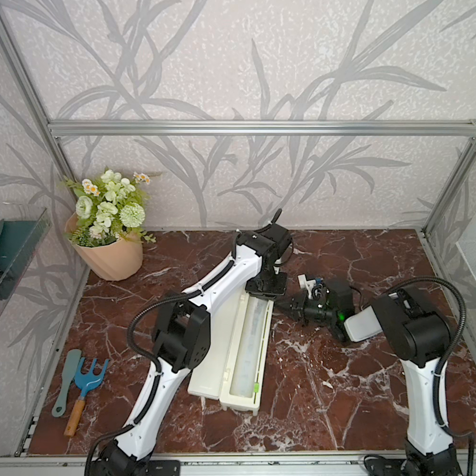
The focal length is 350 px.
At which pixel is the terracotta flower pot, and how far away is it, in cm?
(124, 256), 97.1 cm
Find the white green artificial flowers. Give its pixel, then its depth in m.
(123, 199), 0.887 m
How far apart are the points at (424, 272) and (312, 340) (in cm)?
45.8
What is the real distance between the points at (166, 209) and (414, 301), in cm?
85.6
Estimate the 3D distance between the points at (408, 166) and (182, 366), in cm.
91.2
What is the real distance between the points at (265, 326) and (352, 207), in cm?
56.6
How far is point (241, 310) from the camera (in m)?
0.938
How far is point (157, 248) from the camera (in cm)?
118.7
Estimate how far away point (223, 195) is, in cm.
116.9
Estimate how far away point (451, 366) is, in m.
0.920
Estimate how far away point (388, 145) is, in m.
1.037
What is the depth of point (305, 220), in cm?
124.6
